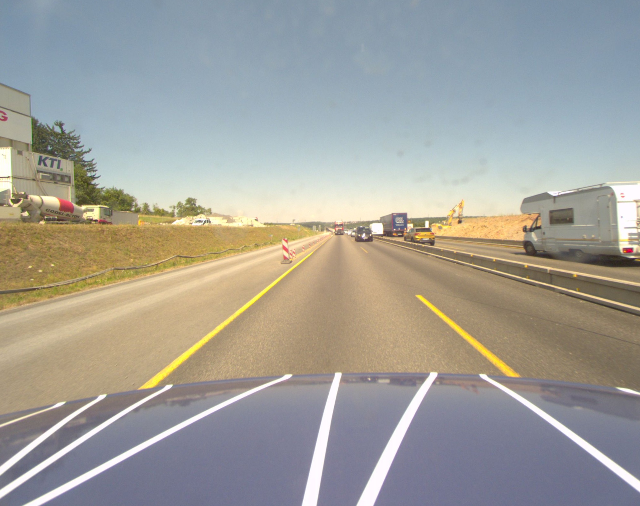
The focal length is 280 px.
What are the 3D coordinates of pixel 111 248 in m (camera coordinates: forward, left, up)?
(16.34, 11.33, 0.31)

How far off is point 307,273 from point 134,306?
18.2 feet

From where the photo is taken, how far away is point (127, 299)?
8.17 m

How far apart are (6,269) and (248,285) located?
30.1ft

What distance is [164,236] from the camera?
863 inches

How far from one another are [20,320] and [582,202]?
16.7m

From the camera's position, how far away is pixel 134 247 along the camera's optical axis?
18.0 m

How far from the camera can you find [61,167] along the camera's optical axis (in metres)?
33.4

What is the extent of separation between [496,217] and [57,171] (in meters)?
86.9

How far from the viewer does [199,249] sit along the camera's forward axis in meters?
23.6

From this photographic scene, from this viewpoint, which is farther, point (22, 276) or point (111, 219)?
point (111, 219)

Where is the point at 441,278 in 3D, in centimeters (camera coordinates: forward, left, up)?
(875, -388, -81)

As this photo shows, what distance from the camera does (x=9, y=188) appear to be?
29410 mm

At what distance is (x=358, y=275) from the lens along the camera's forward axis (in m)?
10.1

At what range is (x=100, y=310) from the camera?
7.03 metres

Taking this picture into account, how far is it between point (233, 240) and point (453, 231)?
32094 millimetres

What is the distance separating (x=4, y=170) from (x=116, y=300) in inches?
1352

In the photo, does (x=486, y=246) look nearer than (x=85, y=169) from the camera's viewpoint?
Yes

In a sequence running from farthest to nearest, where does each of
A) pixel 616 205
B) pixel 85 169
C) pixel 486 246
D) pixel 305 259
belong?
1. pixel 85 169
2. pixel 486 246
3. pixel 305 259
4. pixel 616 205

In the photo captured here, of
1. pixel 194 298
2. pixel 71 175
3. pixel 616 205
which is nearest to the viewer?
pixel 194 298

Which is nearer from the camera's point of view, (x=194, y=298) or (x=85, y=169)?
(x=194, y=298)

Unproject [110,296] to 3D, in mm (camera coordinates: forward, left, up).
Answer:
(8663, 5961, -1209)

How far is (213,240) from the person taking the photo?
28.1 metres
